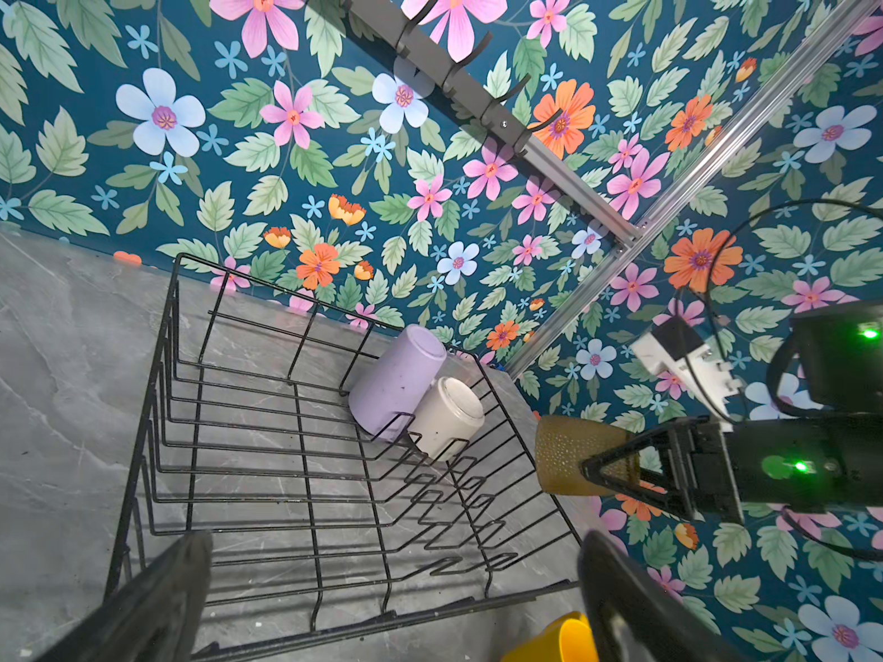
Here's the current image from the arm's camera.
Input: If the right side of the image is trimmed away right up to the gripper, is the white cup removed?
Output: yes
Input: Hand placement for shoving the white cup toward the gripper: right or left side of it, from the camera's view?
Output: right
